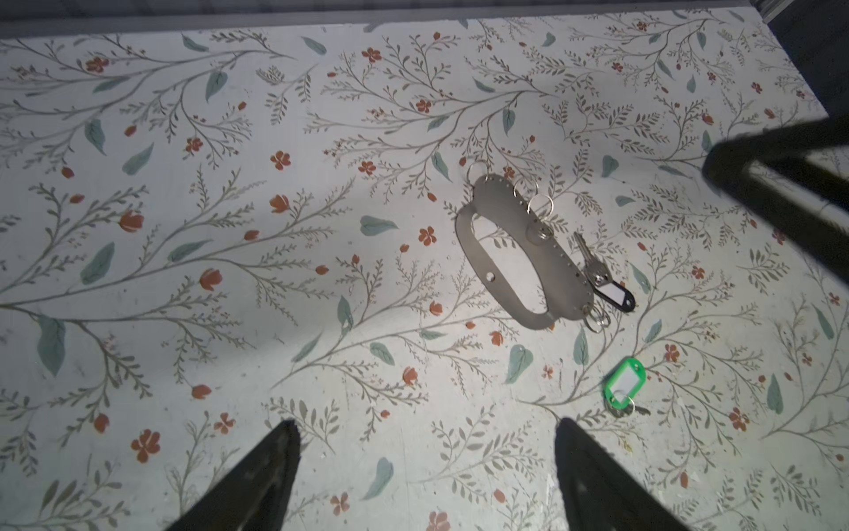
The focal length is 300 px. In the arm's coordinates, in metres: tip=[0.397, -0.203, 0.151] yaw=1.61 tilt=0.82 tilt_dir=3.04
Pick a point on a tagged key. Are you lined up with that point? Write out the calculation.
Tagged key: at (593, 264)
Where the gripper would land, going straight down: (394, 404)
Gap right in the image: about 0.182 m
Gap up in the image: about 0.110 m
Image right, in the arm's axes = (cos(yaw), sin(yaw)) = (cos(1.61), sin(1.61)) = (-0.039, 0.999)
Image up, in the arm's axes = (-sin(yaw), cos(yaw)) = (-0.999, -0.039)
Move = gap right * image right + gap up * image up = 0.182 * (-0.039, 0.999) + 0.110 * (-0.999, -0.039) = (-0.117, 0.178) m
New position = tip + move = (0.397, -0.203) + (-0.117, 0.178) = (0.280, -0.025) m
Distance to move = sqrt((-0.117)^2 + 0.178^2) = 0.213 m
Lined up (within 0.02 m)? 0.213 >= 0.02, so no
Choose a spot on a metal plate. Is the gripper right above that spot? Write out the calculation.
Metal plate: at (505, 257)
Where the gripper would land, going straight down: (394, 404)
Gap right in the image: about 0.097 m
Gap up in the image: about 0.113 m
Image right, in the arm's axes = (cos(yaw), sin(yaw)) = (cos(1.61), sin(1.61)) = (-0.039, 0.999)
Image up, in the arm's axes = (-sin(yaw), cos(yaw)) = (-0.999, -0.039)
Move = gap right * image right + gap up * image up = 0.097 * (-0.039, 0.999) + 0.113 * (-0.999, -0.039) = (-0.117, 0.092) m
New position = tip + move = (0.397, -0.203) + (-0.117, 0.092) = (0.280, -0.111) m
Distance to move = sqrt((-0.117)^2 + 0.092^2) = 0.149 m
Lined up (within 0.02 m)? 0.149 >= 0.02, so no
